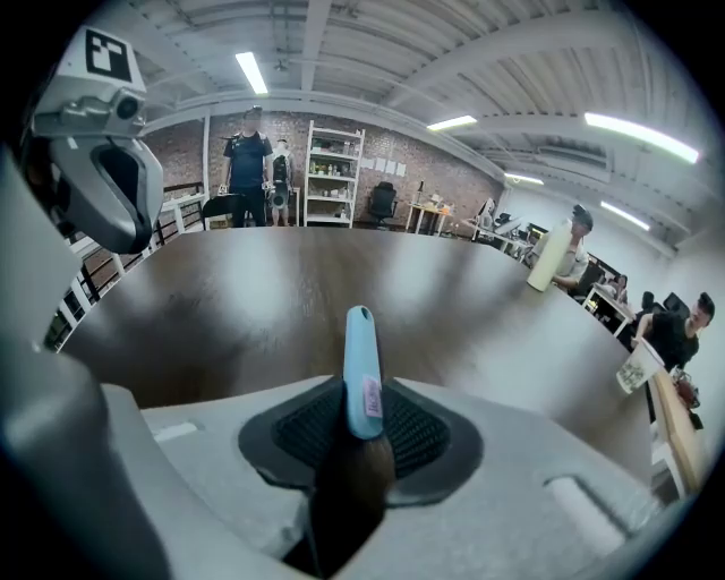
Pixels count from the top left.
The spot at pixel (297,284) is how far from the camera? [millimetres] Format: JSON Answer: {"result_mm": 222}
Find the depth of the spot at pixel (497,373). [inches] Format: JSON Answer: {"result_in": 5.5}
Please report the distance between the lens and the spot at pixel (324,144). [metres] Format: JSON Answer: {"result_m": 2.480}
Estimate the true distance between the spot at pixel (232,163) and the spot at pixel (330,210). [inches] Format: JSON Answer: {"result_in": 97.7}
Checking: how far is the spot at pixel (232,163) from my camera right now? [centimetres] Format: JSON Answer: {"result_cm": 127.2}
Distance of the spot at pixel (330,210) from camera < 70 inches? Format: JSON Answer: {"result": false}
